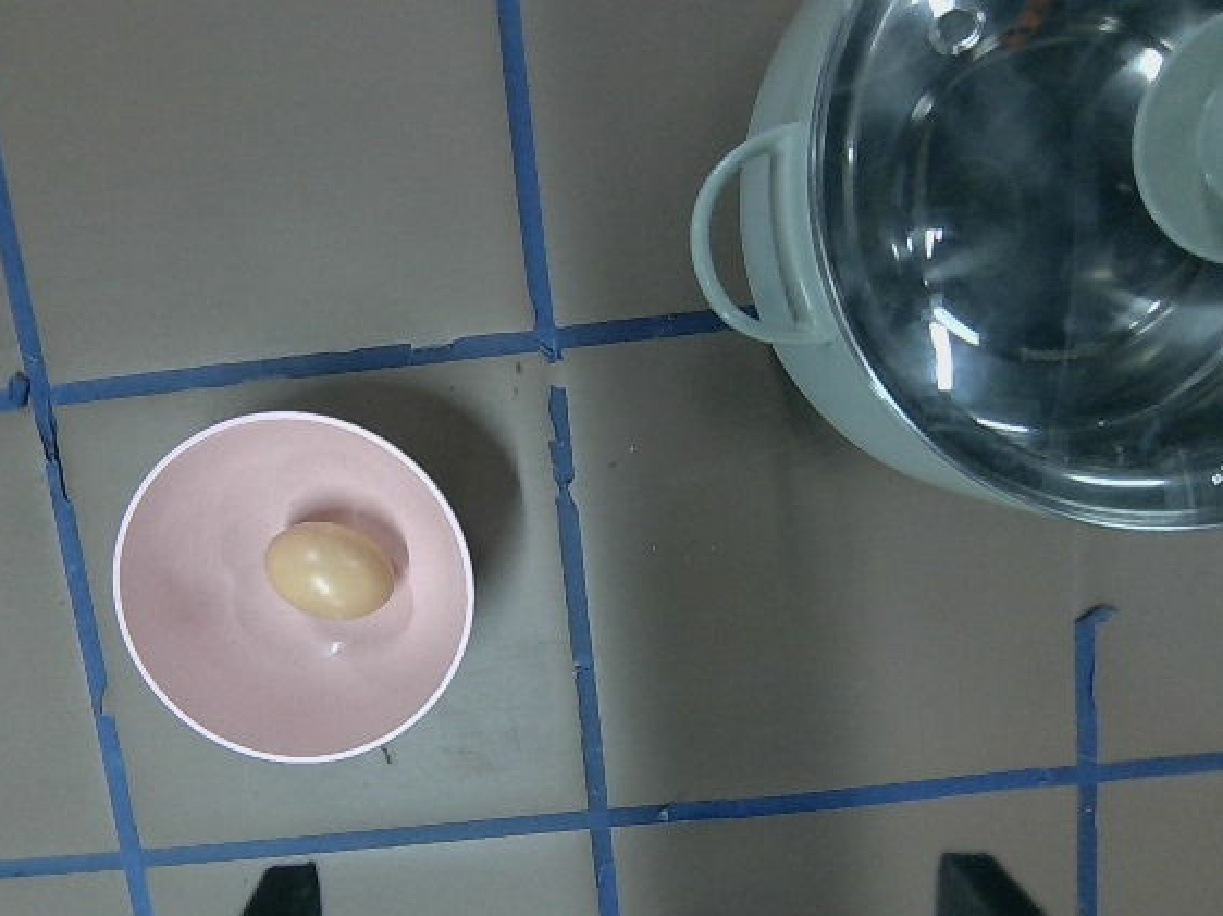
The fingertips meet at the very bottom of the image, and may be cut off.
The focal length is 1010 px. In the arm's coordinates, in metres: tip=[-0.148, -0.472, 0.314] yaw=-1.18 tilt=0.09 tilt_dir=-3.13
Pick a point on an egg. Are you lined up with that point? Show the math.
Egg: pixel (327, 566)
Going straight down, the gripper lands at: (593, 516)
Gap right in the image ≈ -0.119 m
Gap up in the image ≈ -0.017 m
Image right, in the arm's axes = (cos(yaw), sin(yaw)) = (cos(-1.18), sin(-1.18)) = (0.381, -0.925)
Image up, in the arm's axes = (-sin(yaw), cos(yaw)) = (0.925, 0.381)
Move = gap right · image right + gap up · image up = -0.119 · (0.381, -0.925) + (-0.017) · (0.925, 0.381) = (-0.061, 0.104) m
Goal = tip + move = (-0.148, -0.472) + (-0.061, 0.104) = (-0.209, -0.368) m
Distance to move = √((-0.061)² + 0.104²) = 0.121 m
Lined up (within 0.02 m)? 0.121 ≥ 0.02, so no
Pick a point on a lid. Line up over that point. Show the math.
Lid: pixel (1028, 277)
Going straight down, the gripper lands at: (593, 516)
Gap right in the image ≈ 0.137 m
Gap up in the image ≈ 0.102 m
Image right, in the arm's axes = (cos(yaw), sin(yaw)) = (cos(-1.18), sin(-1.18)) = (0.381, -0.925)
Image up, in the arm's axes = (-sin(yaw), cos(yaw)) = (0.925, 0.381)
Move = gap right · image right + gap up · image up = 0.137 · (0.381, -0.925) + 0.102 · (0.925, 0.381) = (0.147, -0.088) m
Goal = tip + move = (-0.148, -0.472) + (0.147, -0.088) = (-0.001, -0.560) m
Distance to move = √(0.147² + (-0.088)²) = 0.171 m
Lined up before the move (within 0.02 m)? 0.171 ≥ 0.02, so no
